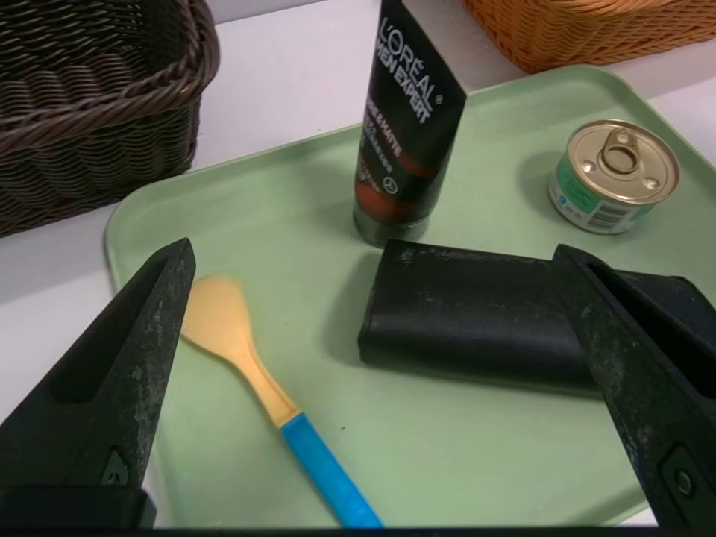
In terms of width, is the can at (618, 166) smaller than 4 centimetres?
No
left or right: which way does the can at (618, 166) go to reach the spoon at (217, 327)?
left
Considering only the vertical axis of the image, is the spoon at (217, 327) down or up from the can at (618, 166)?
down
